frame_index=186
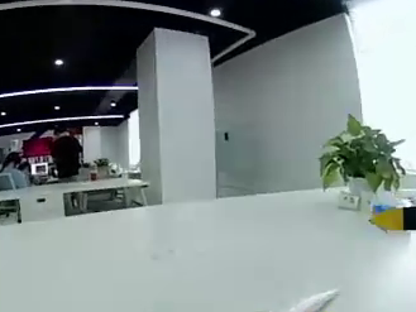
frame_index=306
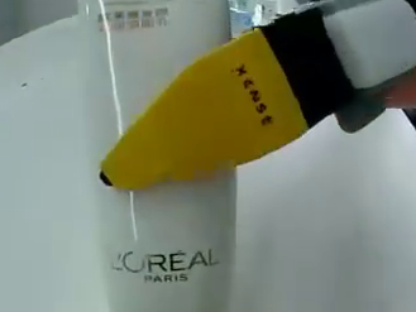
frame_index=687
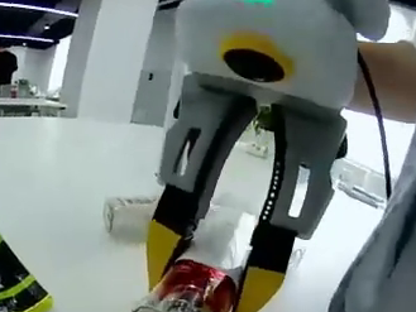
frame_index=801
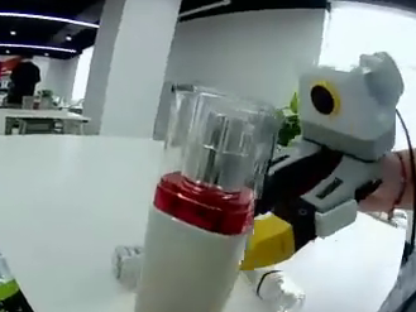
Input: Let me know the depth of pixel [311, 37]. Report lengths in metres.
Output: Estimated at 2.50 m.
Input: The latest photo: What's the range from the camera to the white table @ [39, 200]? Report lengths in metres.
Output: About 0.34 m from the camera.
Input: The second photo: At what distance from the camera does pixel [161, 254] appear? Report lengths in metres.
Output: 0.07 m, roughly.
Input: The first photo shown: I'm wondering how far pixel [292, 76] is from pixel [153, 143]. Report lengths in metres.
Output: Close to 1.72 m.
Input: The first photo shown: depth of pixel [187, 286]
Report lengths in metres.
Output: Its depth is about 0.36 m.
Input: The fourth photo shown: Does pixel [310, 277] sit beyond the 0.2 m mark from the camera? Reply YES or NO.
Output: YES
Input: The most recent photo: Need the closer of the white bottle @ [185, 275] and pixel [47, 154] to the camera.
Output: Pretty sure it's the white bottle @ [185, 275].
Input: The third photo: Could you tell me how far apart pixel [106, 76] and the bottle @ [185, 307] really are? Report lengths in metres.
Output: About 2.72 m, straight-line.
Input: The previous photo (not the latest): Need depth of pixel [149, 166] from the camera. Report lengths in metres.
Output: Somewhere near 0.49 m.
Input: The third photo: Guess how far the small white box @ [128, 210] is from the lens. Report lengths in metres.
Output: Roughly 0.21 m.
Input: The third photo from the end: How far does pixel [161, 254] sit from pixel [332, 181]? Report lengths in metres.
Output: Somewhere around 0.18 m.
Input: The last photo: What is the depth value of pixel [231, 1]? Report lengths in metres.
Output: Roughly 3.01 m from the viewpoint.
